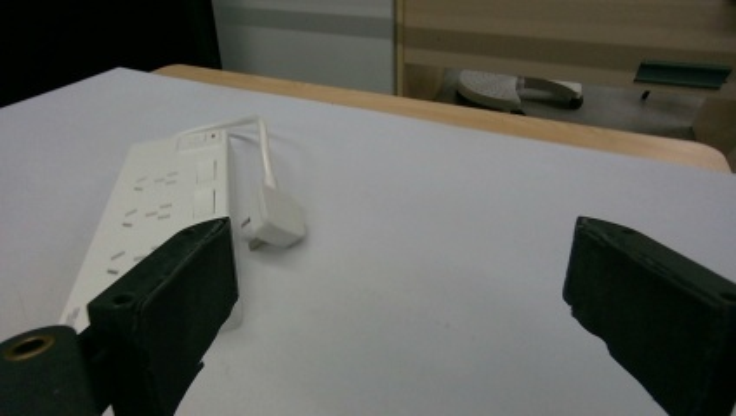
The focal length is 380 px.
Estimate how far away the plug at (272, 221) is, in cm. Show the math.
Physical size ≈ 4.0 cm
Edges: (269, 187), (275, 245)
Apparent size = √((275 - 269)² + (245 - 187)²) = 58 px
Distance from the camera = focal length · physical size / apparent size = 380 · 4.0 / 58 = 26.2 cm
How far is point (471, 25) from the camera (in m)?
1.30
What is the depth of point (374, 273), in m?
0.24
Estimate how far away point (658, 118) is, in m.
1.70
